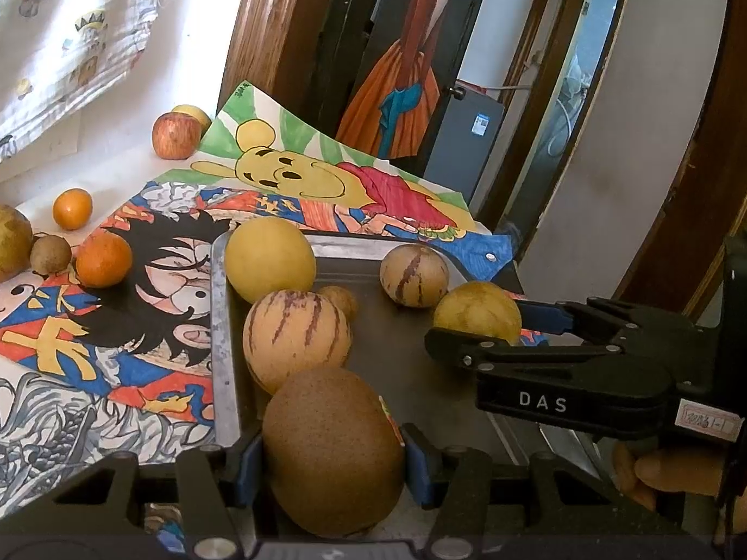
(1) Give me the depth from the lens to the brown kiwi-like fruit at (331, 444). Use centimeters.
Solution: 12.1 centimeters.
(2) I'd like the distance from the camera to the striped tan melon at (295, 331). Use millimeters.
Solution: 177 millimeters.
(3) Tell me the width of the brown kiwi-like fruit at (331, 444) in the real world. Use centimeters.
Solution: 4.5 centimeters.
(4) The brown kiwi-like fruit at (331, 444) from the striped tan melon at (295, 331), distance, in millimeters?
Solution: 68 millimeters.
